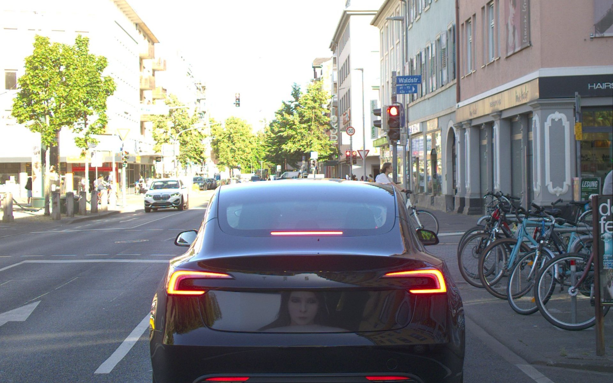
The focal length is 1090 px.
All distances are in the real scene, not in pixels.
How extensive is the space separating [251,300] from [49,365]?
11.5 ft

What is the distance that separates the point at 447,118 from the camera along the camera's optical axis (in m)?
44.8

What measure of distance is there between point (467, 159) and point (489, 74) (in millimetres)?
4536

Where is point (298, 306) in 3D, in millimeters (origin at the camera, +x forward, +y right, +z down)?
(5773, -29, 624)

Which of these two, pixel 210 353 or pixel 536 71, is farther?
pixel 536 71

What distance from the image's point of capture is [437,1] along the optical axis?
157 feet

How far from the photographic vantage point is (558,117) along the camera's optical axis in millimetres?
27161

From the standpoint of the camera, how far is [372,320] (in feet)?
18.9

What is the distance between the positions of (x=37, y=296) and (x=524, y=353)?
23.4ft

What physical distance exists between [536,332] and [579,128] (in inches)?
696

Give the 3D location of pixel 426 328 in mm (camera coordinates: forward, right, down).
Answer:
(5830, 650, 744)

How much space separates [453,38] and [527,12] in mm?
12718

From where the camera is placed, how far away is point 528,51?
29.8m

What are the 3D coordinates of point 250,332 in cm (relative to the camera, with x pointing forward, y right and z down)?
(590, -29, 78)

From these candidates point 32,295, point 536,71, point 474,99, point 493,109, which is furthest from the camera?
point 474,99

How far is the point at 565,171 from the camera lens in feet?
88.9

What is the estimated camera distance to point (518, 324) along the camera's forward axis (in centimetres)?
1072

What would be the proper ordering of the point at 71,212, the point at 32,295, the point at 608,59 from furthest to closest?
1. the point at 71,212
2. the point at 608,59
3. the point at 32,295

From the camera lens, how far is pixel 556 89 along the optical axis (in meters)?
27.2

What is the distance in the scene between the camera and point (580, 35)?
2706cm

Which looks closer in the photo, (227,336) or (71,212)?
(227,336)

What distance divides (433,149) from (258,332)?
4377 cm

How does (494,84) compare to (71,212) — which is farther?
(71,212)
